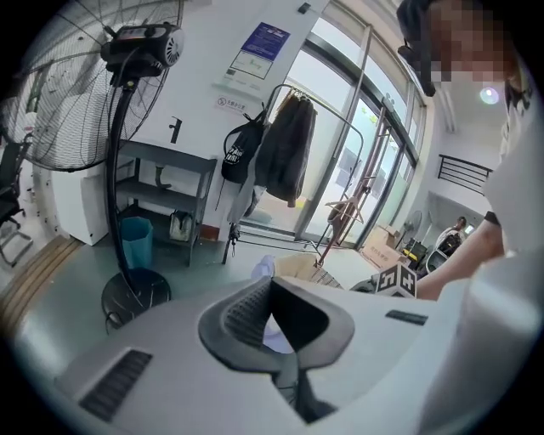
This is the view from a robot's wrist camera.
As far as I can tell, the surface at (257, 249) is 134.4 cm from the camera.
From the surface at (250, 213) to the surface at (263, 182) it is 36.6 cm.
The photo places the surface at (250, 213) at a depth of 104.3 cm.
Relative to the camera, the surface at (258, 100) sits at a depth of 81.4 cm.
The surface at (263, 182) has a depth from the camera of 75.2 cm.
